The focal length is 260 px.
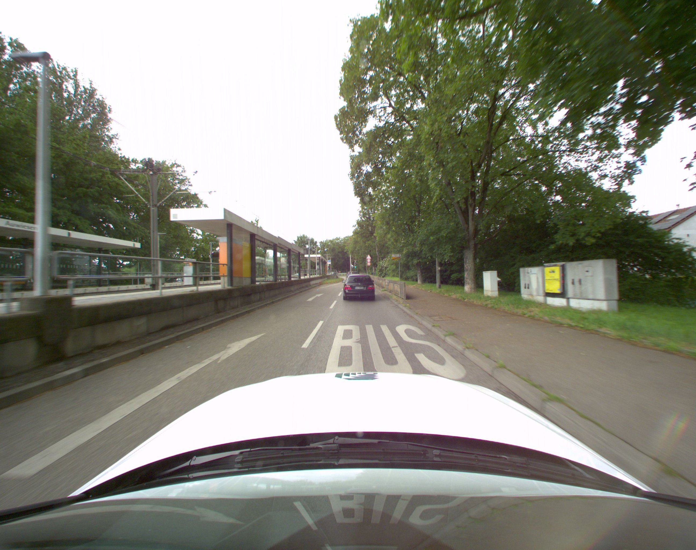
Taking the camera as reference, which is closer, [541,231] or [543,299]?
[543,299]

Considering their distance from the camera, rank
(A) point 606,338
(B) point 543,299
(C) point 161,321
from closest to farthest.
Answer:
(A) point 606,338, (C) point 161,321, (B) point 543,299

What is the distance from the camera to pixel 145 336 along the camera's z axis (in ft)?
18.6

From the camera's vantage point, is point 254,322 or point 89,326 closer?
point 89,326

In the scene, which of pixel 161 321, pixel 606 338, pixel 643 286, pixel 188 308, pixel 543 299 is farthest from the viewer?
pixel 643 286

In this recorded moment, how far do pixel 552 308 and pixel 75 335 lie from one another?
34.6 ft

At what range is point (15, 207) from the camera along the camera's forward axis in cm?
1768

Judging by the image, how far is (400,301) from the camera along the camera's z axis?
1231 centimetres

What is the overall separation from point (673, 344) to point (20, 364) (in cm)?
962

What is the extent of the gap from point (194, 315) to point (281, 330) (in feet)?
8.90

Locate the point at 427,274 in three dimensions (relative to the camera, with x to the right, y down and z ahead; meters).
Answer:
(7.04, 0.05, 24.44)

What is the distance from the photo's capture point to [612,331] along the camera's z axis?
5.04 m

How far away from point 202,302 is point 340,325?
4177 millimetres

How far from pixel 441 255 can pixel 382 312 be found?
5531mm

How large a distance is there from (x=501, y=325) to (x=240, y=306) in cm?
921

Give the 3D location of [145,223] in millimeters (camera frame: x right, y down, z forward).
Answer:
(-32167, -7626, 40308)

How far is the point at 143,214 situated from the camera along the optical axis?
3500 cm

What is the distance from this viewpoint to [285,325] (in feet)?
25.2

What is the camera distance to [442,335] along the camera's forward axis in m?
5.99

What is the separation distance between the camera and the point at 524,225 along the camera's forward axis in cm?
1445

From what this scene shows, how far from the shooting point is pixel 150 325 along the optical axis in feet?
19.4

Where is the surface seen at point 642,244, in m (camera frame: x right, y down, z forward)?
(13.22, -1.29, 11.86)

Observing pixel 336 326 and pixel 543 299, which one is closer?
pixel 336 326
